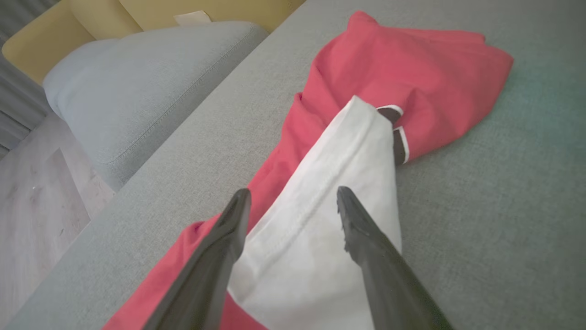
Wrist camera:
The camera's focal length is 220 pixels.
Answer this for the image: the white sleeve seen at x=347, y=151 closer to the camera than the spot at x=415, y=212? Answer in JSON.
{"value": true}

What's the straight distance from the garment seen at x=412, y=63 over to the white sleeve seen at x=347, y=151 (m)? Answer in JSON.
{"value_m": 0.129}

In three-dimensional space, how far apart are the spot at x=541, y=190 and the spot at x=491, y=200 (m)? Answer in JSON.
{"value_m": 0.035}

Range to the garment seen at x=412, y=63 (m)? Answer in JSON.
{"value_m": 0.189}

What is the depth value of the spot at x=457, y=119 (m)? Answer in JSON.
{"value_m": 0.162}

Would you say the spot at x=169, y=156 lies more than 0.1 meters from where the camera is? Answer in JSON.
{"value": true}

